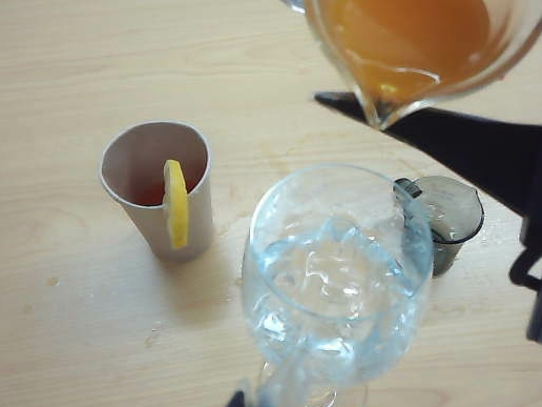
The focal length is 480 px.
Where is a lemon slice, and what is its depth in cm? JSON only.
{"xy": [175, 200], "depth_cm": 27.0}
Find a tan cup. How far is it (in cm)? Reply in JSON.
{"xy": [136, 156], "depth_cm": 34.6}
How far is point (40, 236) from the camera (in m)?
0.390
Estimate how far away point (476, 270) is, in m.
0.382
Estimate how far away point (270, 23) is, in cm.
54.9
